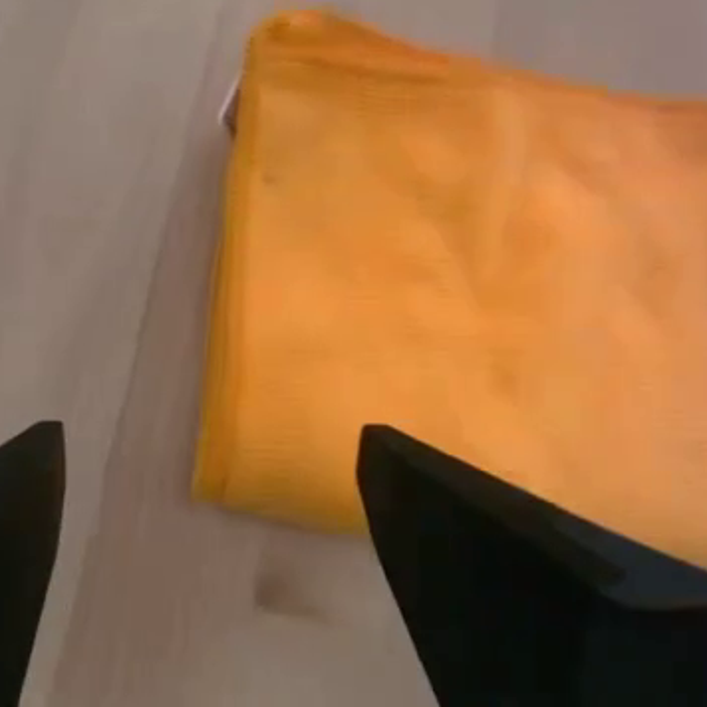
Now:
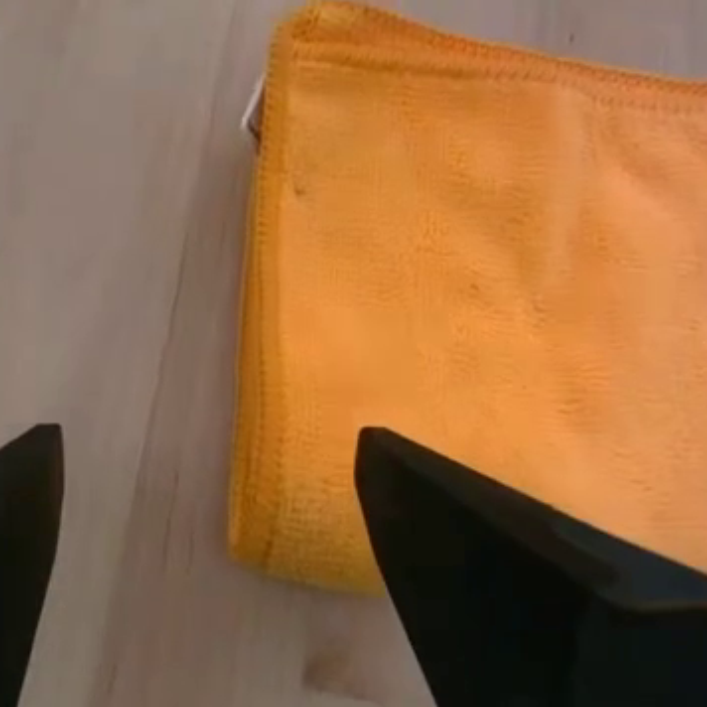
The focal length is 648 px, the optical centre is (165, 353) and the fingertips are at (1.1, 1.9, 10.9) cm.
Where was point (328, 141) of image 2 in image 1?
[296, 136]
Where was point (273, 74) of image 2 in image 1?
[248, 72]
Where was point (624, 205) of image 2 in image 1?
[555, 200]
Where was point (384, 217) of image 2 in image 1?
[343, 205]
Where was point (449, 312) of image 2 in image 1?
[397, 295]
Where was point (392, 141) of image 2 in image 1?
[353, 138]
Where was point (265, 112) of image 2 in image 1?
[240, 107]
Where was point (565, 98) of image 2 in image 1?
[508, 103]
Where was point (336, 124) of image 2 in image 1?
[304, 120]
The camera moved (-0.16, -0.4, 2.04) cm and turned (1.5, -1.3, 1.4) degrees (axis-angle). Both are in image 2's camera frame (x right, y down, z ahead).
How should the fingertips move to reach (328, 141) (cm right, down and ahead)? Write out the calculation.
Same point in image 1: (296, 136)
Lens distortion: small
With the camera's turn undone = (296, 136) rotated by (-1.5, 1.3, -1.4) degrees = (305, 150)
Parallax in x = 305 - 328 = -23 px
Pixels from centre = 305 - 165 = 140 px
Depth = (focal length * move right - pixels from centre * move ahead) / parallax = (648 * (-0.16) - 140 * 2.04) / (-23) = (-103.68 - 285.6) / (-23) = -389.28 / (-23) = 16.9 cm
Right of the camera = (x - centre x) * depth / focal length = (328 - 165) * 16.9 / 648 = 4.3 cm
Down from the camera = (y - centre y) * depth / focal length = (141 - 353) * 16.9 / 648 = -5.5 cm
From the fingertips = (right, down, depth) - fingertips = (4.3, -5.5, 16.9) - (1.1, 1.9, 10.9) = (3.2, -7.4, 6.0) cm
If I closed now, would that point be between the fingertips? no
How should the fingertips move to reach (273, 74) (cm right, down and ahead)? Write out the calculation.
Same point in image 1: (248, 72)
Lens distortion: small
With the camera's turn undone = (248, 72) rotated by (-1.5, 1.3, -1.4) degrees = (255, 89)
Parallax in x = 255 - 273 = -18 px
Pixels from centre = 255 - 165 = 90 px
Depth = (focal length * move right - pixels from centre * move ahead) / parallax = (648 * (-0.16) - 90 * 2.04) / (-18) = (-103.68 - 183.6) / (-18) = -287.28 / (-18) = 16.0 cm
Right of the camera = (x - centre x) * depth / focal length = (273 - 165) * 16.0 / 648 = 2.7 cm
Down from the camera = (y - centre y) * depth / focal length = (74 - 353) * 16.0 / 648 = -6.9 cm
From the fingertips = (right, down, depth) - fingertips = (2.7, -6.9, 16.0) - (1.1, 1.9, 10.9) = (1.6, -8.8, 5.1) cm
If I closed now, would that point be between the fingertips? no
